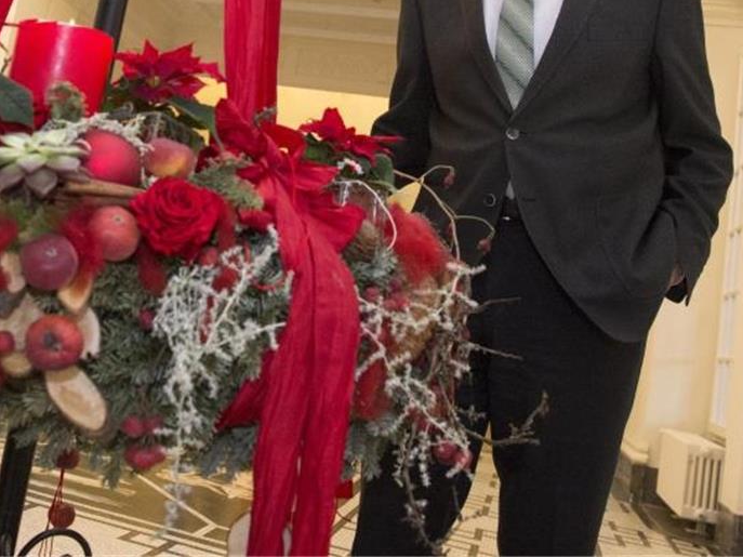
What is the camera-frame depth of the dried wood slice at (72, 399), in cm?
69.6
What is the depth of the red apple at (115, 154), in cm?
77.4
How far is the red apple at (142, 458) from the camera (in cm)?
71.0
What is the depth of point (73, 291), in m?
0.698
